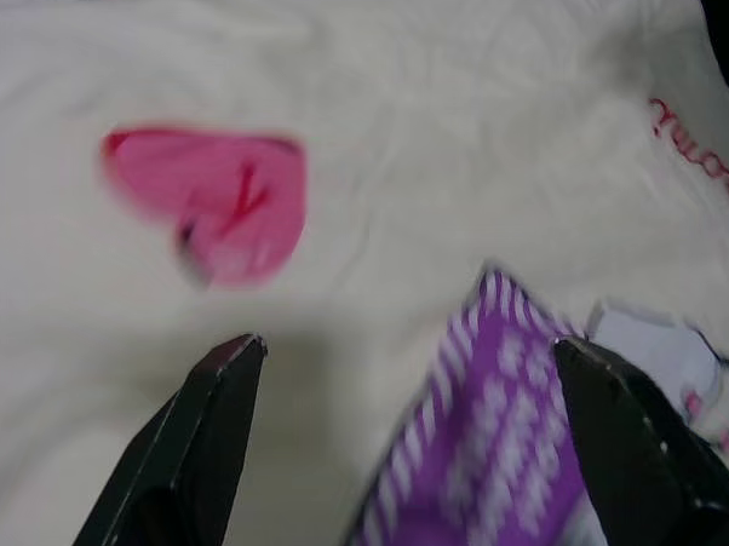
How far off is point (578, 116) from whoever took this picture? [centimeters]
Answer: Its depth is about 27.0 cm.
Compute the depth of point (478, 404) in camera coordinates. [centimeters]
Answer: Close to 19.9 cm.
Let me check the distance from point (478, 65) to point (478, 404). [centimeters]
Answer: ~17.5 cm
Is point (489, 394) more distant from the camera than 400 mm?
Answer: No.
